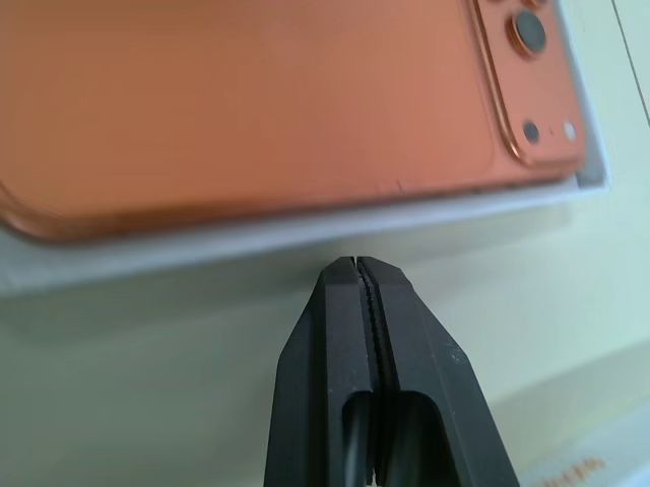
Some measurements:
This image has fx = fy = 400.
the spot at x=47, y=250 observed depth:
6.8 centimetres
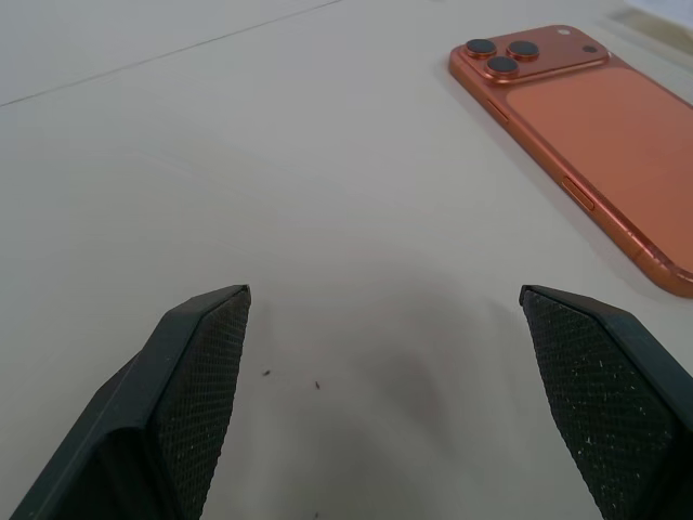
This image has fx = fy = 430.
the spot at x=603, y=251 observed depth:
13.8 centimetres
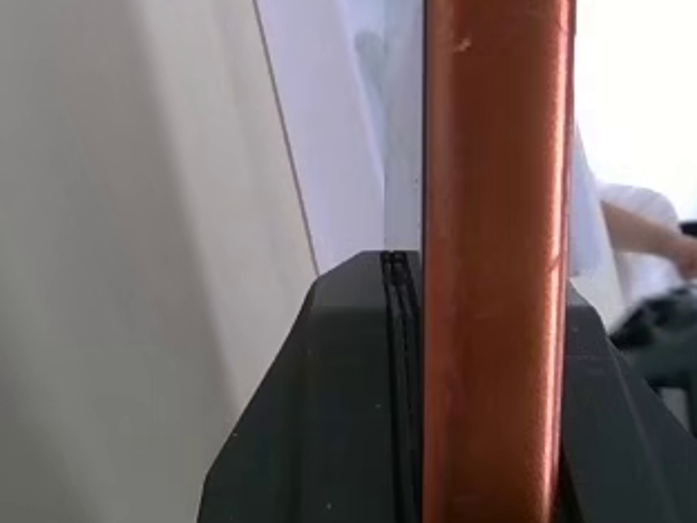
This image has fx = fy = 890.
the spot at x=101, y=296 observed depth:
13.4 centimetres
